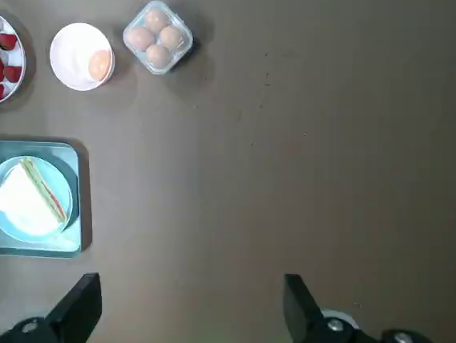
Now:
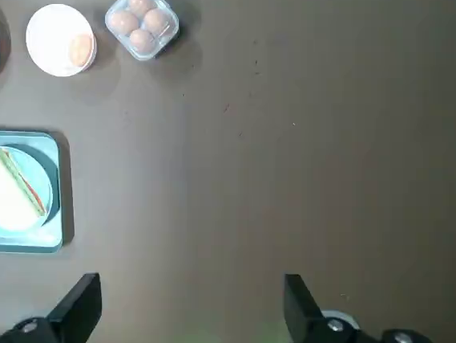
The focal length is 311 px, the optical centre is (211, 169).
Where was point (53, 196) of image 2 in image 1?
[73, 203]
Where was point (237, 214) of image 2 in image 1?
[249, 221]
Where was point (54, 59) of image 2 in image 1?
[76, 73]
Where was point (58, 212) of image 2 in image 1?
[78, 218]
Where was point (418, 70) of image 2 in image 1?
[428, 79]
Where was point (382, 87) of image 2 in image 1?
[392, 97]
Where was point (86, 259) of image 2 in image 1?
[103, 263]
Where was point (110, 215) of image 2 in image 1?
[127, 222]
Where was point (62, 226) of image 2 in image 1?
[81, 232]
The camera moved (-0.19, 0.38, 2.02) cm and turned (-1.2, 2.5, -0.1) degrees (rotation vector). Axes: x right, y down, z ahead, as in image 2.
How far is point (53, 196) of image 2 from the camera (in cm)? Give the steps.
Same point in image 1: (73, 203)
Lens distortion: small
With the camera's turn undone = (73, 203) rotated by (1.2, -2.5, 0.1) degrees = (57, 197)
Shift in x = 57 - 53 = 4 px, too small to triangulate
Estimated depth: about 61.5 cm
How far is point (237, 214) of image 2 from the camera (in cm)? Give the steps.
Same point in image 1: (249, 221)
Lens distortion: small
With the camera's turn undone = (249, 221) rotated by (1.2, -2.5, 0.1) degrees = (235, 214)
Shift in x = 235 - 237 = -2 px, too small to triangulate
Estimated depth: about 62.9 cm
